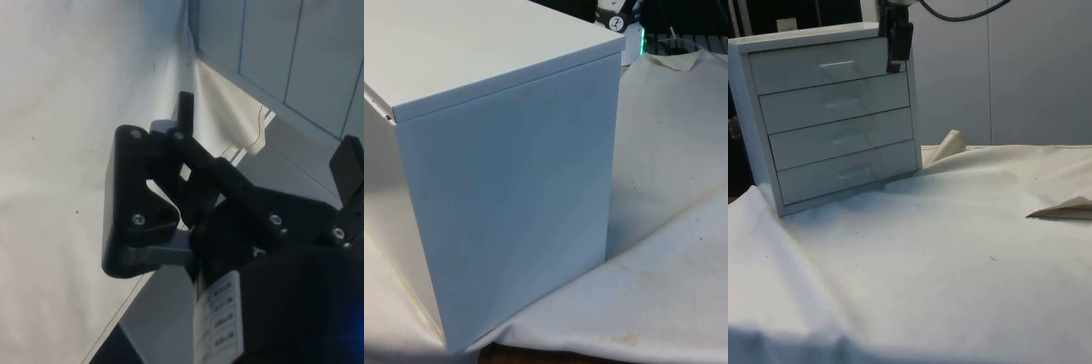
depth at the drawer fronts located at (323, 68) (cm) = 41
estimated 3D distance, the point at (286, 185) to the drawer fronts located at (323, 68) (cm) = 101
farther one between the point at (286, 185) and the point at (256, 150) = point at (286, 185)
